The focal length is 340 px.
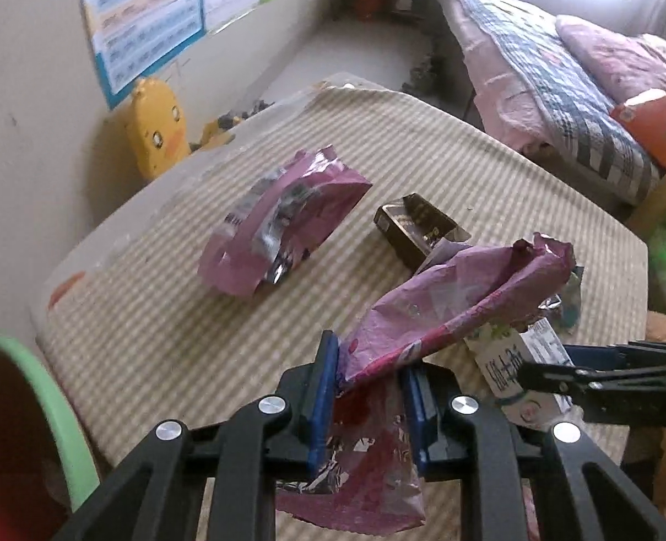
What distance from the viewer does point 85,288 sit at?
0.815ft

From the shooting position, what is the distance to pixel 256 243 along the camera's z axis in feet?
0.777

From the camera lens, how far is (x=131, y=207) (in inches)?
11.86

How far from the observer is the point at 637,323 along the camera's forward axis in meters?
0.254

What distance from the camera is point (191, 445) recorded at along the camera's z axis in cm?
7.0

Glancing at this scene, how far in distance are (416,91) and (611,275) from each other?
1221 millimetres

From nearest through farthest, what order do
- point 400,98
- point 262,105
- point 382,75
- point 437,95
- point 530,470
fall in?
point 530,470 < point 400,98 < point 262,105 < point 437,95 < point 382,75

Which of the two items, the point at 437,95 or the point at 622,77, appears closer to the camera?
the point at 622,77

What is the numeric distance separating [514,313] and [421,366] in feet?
0.106

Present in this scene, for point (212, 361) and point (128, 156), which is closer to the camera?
point (212, 361)

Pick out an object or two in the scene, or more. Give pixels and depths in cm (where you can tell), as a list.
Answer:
- green-rimmed bin [10, 444]
- crumpled pink foil wrapper [445, 307]: 11.0 cm

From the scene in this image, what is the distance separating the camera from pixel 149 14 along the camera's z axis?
466mm

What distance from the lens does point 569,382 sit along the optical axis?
14.2 cm

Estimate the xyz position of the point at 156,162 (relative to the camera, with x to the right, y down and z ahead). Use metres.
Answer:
(-0.356, -0.208, 0.583)

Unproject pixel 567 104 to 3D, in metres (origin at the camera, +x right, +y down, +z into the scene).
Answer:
(0.373, -0.269, 0.401)

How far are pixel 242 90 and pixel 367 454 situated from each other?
3.968 feet

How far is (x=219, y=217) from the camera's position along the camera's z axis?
0.297 metres

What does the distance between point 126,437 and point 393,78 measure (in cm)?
159.0
